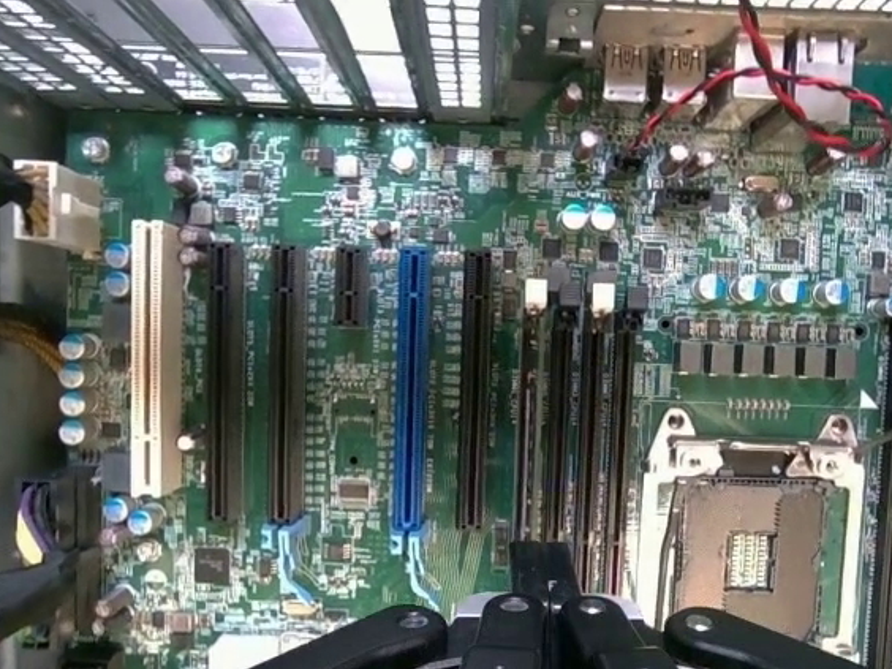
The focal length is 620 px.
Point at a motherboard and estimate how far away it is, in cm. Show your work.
Position in the image: (402, 347)
Edge pixels: (67, 413), (891, 361)
Size in the image = sqrt((891 - 67)^2 + (413 - 361)^2) = 826 px
Real size: about 27.3 cm
Distance from the camera = focal length * real size / size in the image = 620 * 27.3 / 826 = 20.5 cm
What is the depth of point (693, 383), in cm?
20.9
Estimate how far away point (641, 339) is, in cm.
20.8
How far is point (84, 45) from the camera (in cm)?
16.0
